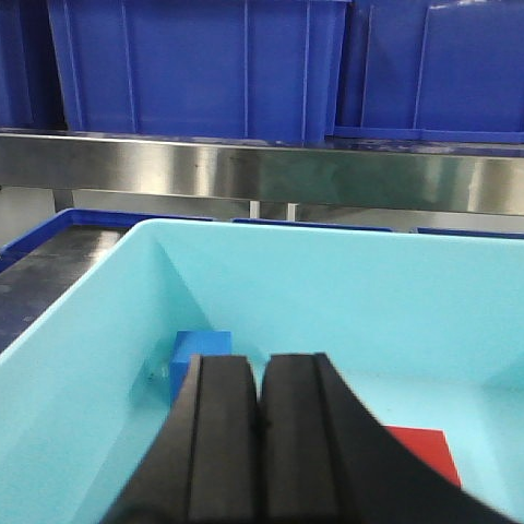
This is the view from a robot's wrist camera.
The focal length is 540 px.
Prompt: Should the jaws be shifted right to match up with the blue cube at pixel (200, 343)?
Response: No

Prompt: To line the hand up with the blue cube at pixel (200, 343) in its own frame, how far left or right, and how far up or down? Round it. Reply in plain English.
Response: To center the blue cube at pixel (200, 343) on the tool axis, the gripper moves 3 cm to the left and 10 cm down.

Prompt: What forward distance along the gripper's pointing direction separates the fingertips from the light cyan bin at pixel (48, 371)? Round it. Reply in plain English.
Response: To be level with the light cyan bin at pixel (48, 371), the gripper must still advance 10 cm.

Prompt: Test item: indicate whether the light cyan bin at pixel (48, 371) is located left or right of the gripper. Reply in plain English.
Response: To bring the tool in line with the light cyan bin at pixel (48, 371), nudge it left.

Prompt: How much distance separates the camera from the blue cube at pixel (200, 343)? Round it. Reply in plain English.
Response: The distance between the lens and the blue cube at pixel (200, 343) is 33 cm.

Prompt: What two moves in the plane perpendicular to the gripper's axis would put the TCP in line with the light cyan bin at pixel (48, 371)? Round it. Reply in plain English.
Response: The sideways and vertical offset from the gripper's axis to the light cyan bin at pixel (48, 371) is 9 cm to the left and 7 cm down.

